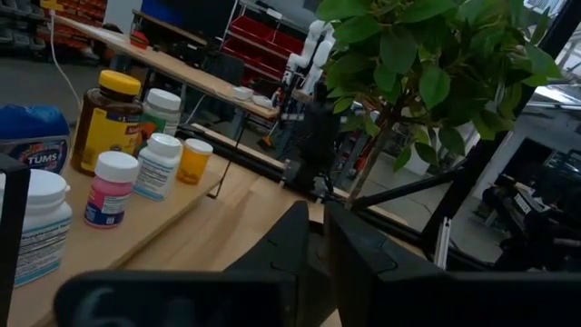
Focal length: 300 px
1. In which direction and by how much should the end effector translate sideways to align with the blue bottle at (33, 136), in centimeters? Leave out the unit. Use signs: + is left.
26.8
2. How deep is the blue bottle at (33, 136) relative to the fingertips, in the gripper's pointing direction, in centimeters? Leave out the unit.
18.4
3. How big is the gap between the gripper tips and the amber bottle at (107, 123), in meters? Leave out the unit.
0.363
